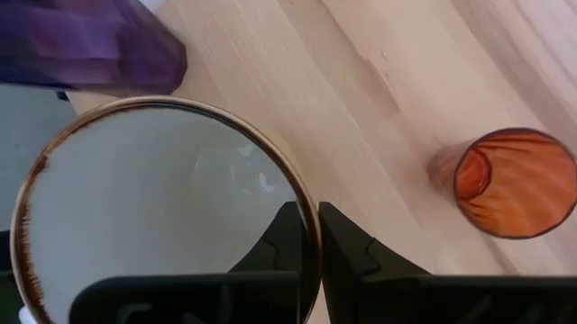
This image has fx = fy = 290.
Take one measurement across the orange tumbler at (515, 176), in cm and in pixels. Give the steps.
Real size ≈ 8.9 cm
Endpoints: (515, 128), (515, 238)
Apparent size = 238 - 128 = 110 px
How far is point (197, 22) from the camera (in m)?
0.230
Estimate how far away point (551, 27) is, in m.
0.312
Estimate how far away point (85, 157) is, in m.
0.116
